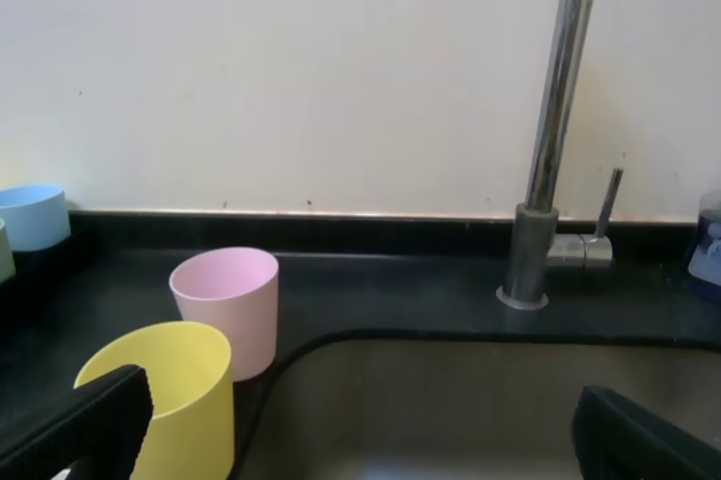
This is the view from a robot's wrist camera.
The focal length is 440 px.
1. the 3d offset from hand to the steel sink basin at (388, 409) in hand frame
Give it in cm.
1.7 cm to the right, 19.6 cm down and 16.8 cm forward to reach the steel sink basin.
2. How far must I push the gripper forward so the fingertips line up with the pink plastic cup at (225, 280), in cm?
21.7 cm along the approach axis.
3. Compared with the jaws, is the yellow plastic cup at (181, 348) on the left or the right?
The answer is left.
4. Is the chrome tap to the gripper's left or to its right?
It's right for the chrome tap.
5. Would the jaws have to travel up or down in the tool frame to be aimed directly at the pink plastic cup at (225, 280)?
In the gripper's own frame, pointing straight at the pink plastic cup at (225, 280) requires the gripper to move down.
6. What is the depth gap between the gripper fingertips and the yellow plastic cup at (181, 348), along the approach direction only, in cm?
I'd say 12.9 cm.
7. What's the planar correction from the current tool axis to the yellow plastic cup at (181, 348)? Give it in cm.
To center the yellow plastic cup at (181, 348) on the tool axis, the gripper moves 11.1 cm to the left and 10.2 cm down.
